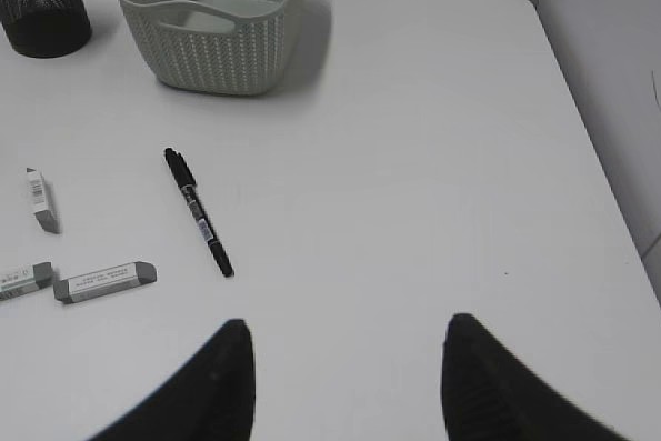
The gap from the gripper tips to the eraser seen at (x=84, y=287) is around 31.2 cm.
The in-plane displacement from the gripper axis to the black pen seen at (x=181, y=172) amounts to 13.2 cm left and 5.9 cm down.
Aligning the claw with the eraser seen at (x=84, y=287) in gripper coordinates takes 17.7 cm left and 10.9 cm down.
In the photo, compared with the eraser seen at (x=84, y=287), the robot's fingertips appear lower.
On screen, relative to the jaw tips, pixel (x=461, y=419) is lower.
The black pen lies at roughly 44.5 cm from the camera.
